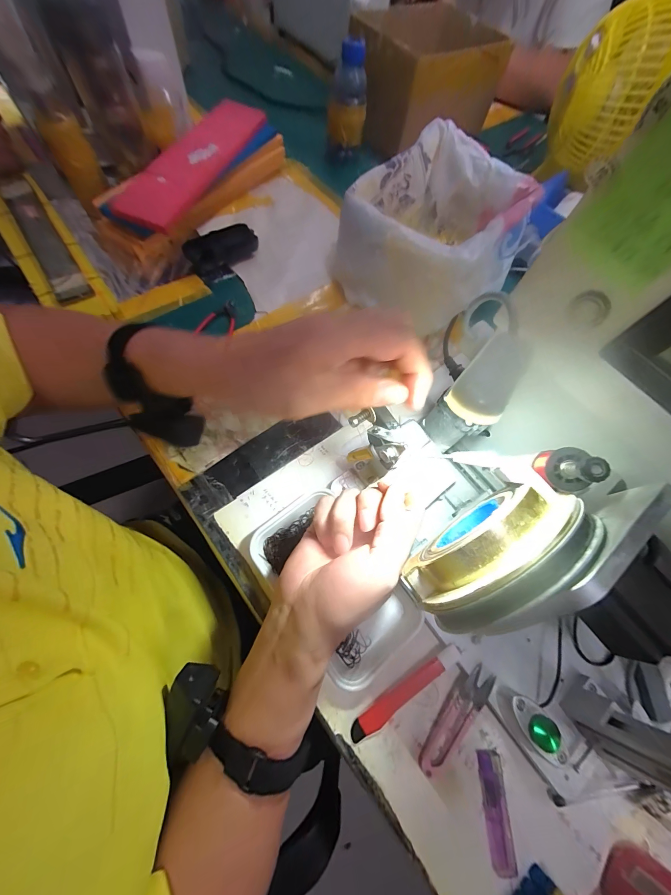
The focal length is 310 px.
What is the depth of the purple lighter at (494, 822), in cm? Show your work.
Edge pixels: (486, 748), (506, 879)
Real span ≈ 11.4 cm
Span in pixels = √((506 − 486)² + (879 − 748)²) = 133 px
Distance = focal length × real span ÷ span in pixels = 310 × 11.4 ÷ 133 = 26.6 cm
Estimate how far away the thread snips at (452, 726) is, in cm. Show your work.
Edge pixels: (482, 665), (425, 775)
Real span ≈ 11.6 cm
Span in pixels = √((482 − 425)² + (775 − 665)²) = 124 px
Distance = focal length × real span ÷ span in pixels = 310 × 11.6 ÷ 124 = 29.0 cm
